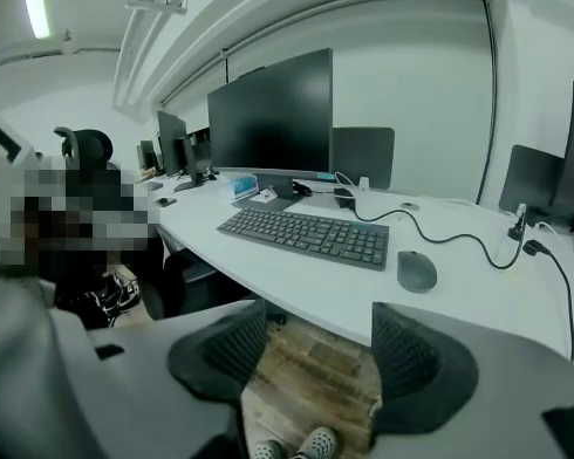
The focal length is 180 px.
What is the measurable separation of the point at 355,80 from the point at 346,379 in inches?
58.25

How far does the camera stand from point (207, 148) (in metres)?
1.22

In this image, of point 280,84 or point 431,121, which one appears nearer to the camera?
point 280,84

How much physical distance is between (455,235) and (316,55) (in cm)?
55.6

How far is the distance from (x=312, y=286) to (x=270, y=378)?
81.6 cm

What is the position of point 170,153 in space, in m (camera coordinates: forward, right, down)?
(0.824, -0.622, -0.379)

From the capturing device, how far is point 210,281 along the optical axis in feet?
1.77

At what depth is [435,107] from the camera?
19.84 inches

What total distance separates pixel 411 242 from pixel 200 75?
2218 millimetres

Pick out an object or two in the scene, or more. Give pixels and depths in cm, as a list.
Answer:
- wooden floor (311, 376): 72.5 cm

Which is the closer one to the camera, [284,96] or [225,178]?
[284,96]

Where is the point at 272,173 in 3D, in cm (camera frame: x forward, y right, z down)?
(53.2, -4.8, -17.0)

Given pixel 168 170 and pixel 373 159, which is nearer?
pixel 373 159

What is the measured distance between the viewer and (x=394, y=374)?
0.189ft

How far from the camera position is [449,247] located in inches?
11.21

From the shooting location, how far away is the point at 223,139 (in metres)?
0.62

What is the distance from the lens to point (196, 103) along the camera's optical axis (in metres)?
1.60

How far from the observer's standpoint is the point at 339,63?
26.45 inches
